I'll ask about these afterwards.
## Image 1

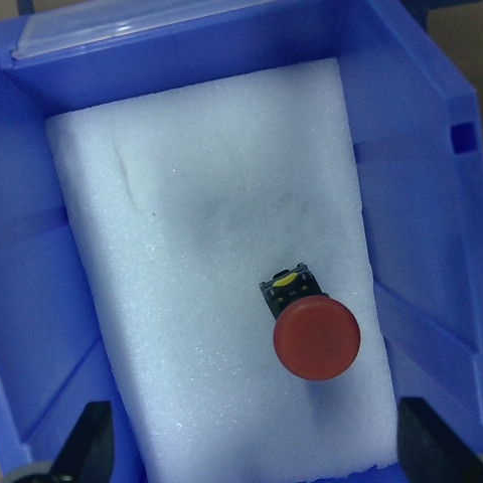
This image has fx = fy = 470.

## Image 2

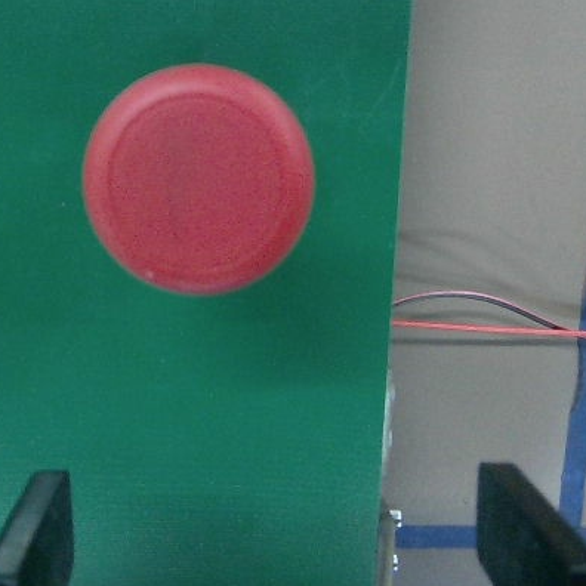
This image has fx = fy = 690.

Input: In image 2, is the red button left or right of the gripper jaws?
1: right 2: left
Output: 2
